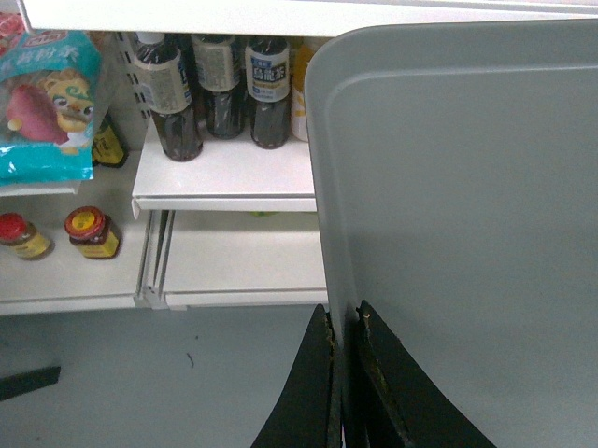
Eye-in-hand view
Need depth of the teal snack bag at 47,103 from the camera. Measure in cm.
54.0
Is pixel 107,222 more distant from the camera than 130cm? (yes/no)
no
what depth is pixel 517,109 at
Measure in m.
0.145
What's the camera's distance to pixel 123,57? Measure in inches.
30.1
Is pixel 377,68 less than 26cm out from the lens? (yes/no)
yes
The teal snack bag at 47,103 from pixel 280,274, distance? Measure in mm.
510
